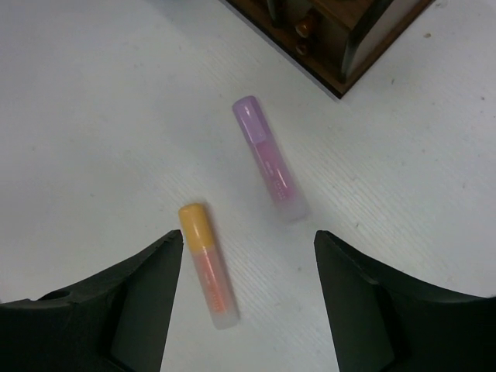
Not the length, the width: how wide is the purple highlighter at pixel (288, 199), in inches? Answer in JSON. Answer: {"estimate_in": 0.8}
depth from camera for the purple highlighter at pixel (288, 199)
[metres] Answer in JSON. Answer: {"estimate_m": 0.277}
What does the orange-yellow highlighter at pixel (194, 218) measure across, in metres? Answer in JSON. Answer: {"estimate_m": 0.022}
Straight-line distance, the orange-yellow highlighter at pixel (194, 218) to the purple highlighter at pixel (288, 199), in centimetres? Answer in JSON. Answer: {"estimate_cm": 8.7}
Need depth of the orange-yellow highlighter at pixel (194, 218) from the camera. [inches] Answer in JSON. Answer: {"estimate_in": 10.9}
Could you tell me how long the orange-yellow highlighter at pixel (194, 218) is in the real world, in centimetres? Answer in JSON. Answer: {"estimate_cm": 12.2}
